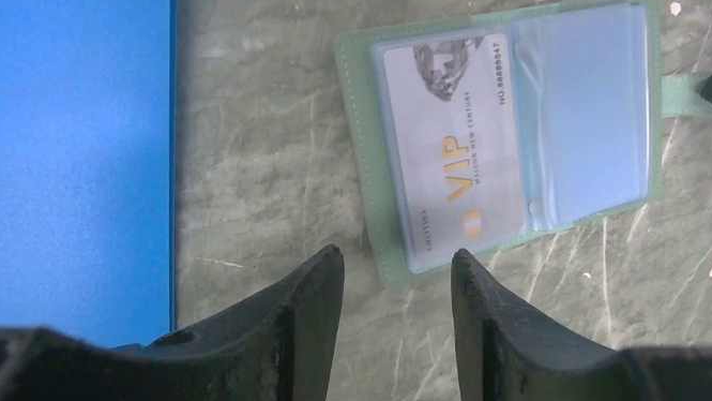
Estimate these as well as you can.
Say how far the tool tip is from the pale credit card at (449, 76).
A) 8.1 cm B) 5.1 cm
A
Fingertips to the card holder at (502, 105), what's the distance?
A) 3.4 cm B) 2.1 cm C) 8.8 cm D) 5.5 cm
C
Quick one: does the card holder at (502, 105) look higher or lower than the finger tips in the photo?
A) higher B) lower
A
